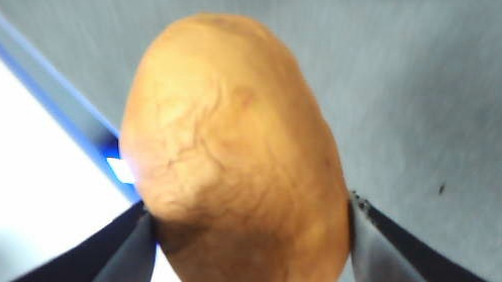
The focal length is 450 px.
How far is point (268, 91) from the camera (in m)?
0.105
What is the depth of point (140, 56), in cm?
34.3
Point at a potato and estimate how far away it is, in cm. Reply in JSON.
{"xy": [228, 150], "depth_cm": 10.2}
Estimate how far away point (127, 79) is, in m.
0.344
